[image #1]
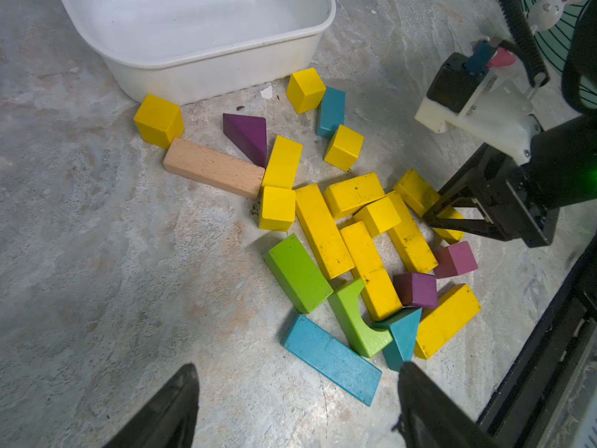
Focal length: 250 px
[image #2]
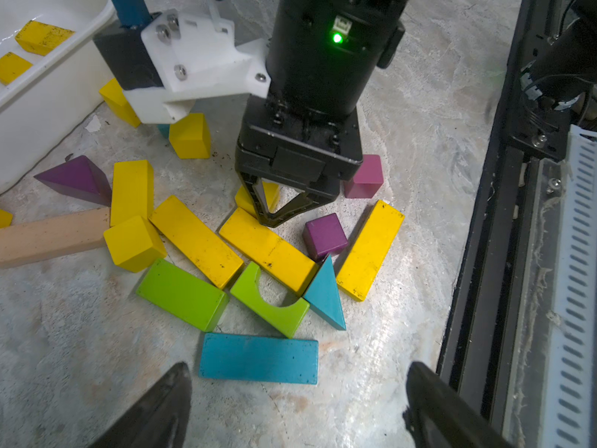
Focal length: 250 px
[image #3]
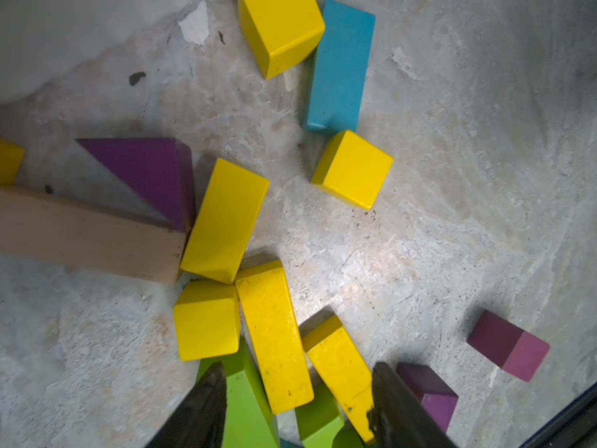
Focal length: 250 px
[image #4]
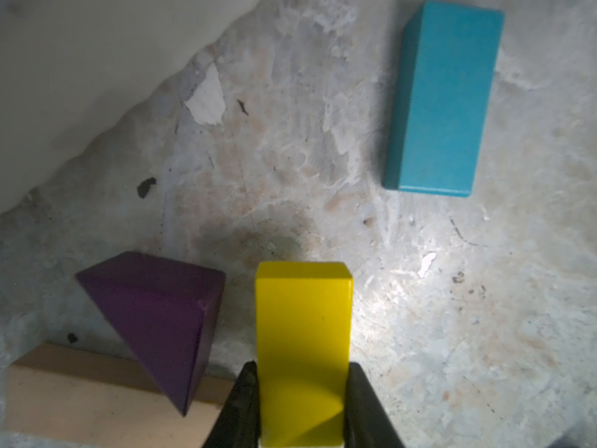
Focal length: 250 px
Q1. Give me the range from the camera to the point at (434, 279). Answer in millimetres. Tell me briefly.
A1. 115mm, roughly.

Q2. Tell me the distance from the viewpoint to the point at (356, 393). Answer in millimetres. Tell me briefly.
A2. 75mm.

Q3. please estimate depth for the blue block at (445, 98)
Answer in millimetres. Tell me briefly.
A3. It's roughly 89mm from the lens.

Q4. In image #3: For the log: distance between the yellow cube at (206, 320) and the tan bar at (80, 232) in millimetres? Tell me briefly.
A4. It comes to 75mm.

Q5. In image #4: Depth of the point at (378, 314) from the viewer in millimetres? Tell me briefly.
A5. Estimated at 116mm.

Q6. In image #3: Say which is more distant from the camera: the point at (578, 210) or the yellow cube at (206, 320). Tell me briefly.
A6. The point at (578, 210) sits farther back.

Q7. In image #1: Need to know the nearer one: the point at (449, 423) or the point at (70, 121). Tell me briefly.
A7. The point at (449, 423) sits closer.

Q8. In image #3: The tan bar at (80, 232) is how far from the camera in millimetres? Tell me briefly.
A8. The depth is 126mm.

